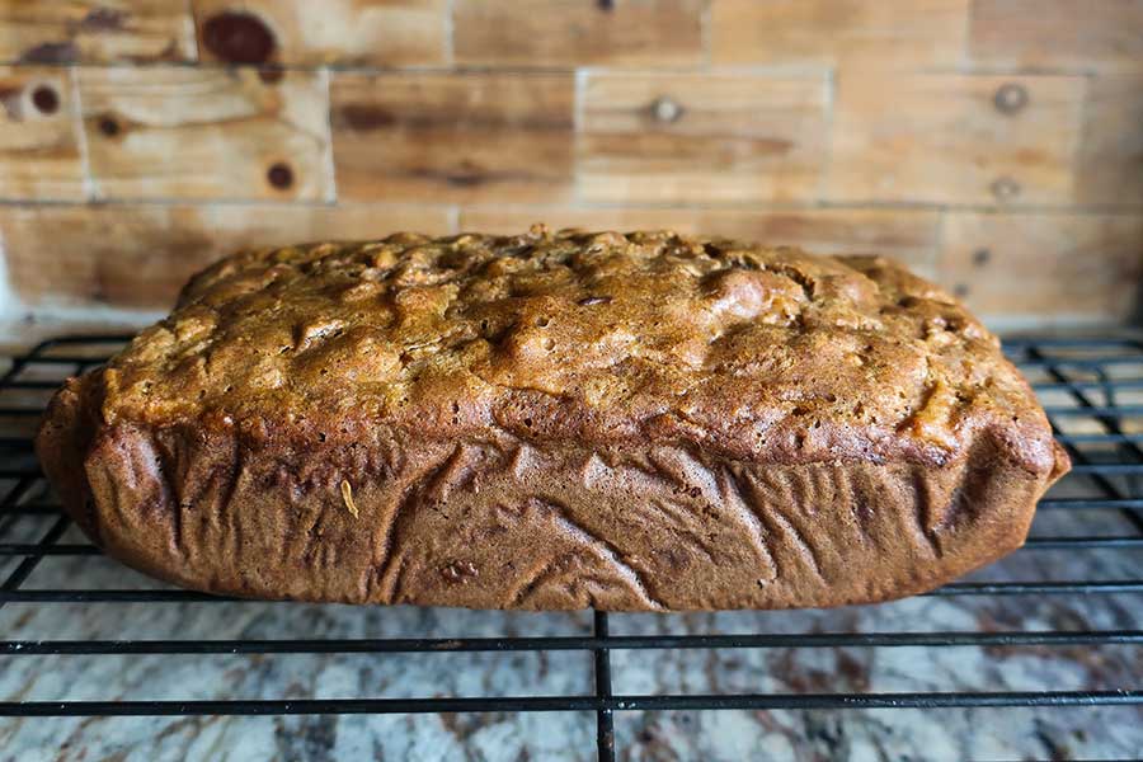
depth of the baked loaf at x=555, y=426: 274 millimeters
length estimate for the baked loaf at x=555, y=426: 225 millimeters
